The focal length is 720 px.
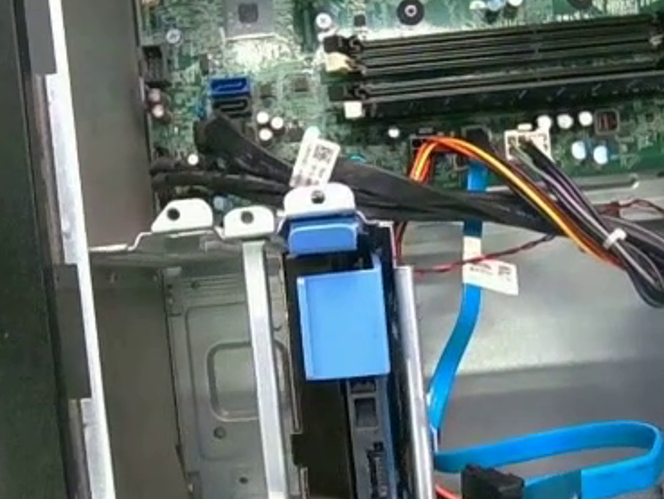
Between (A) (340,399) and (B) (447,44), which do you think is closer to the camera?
(A) (340,399)

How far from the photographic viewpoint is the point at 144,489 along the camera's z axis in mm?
255

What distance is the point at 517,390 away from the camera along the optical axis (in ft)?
1.089

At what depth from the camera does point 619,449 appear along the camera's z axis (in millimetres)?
324

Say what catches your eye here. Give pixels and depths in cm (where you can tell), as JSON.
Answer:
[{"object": "blue flat cable", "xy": [549, 444]}, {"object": "disk", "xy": [378, 472], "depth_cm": 18.1}]

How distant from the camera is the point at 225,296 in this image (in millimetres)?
333

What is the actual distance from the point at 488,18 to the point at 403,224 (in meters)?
0.114

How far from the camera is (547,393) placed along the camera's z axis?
1.087ft

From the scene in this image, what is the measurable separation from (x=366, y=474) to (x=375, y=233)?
0.062m

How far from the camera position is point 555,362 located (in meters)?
0.332

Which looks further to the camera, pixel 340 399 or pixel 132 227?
pixel 132 227

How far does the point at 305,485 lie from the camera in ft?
0.594

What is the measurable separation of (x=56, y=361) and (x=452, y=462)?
0.122 meters

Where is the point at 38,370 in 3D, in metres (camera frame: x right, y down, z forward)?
(-0.067, 0.028, 0.163)

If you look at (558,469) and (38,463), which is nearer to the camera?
(38,463)

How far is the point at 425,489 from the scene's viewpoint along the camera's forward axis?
0.185 meters

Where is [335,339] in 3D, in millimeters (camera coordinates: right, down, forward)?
(1, 22, 176)
